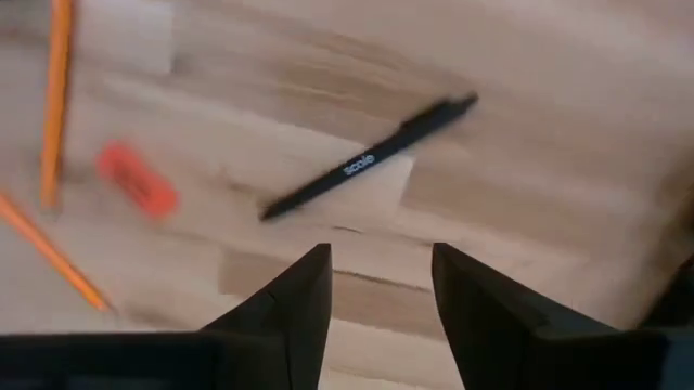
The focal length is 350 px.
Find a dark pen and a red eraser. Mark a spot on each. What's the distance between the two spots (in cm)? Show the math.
Dark pen: pixel (439, 115), depth ≈ 19.6 cm
Red eraser: pixel (124, 168), depth ≈ 20.6 cm
Gap in the image plane ≈ 18.6 cm
Depth gap = 20.6 − 19.6 = 1.0 cm
Total distance = √(gap in the image plane² + depth gap²) = √(18.6² + 1.0²) = 18.6 cm
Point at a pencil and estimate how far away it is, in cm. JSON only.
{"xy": [11, 212], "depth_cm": 21.8}
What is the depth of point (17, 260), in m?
0.236
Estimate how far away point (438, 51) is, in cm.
18.3
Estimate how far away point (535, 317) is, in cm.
6.1
